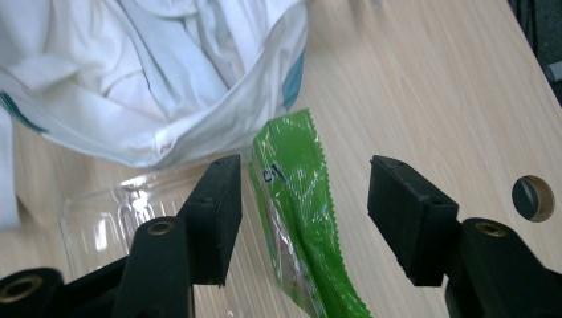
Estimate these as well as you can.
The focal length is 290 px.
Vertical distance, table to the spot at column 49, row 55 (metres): 0.025
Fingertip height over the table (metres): 0.168
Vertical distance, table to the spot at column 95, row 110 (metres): 0.020
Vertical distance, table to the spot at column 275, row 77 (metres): 0.082
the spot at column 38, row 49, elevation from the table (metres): 0.027
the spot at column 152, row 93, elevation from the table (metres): 0.020
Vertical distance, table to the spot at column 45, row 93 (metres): 0.037
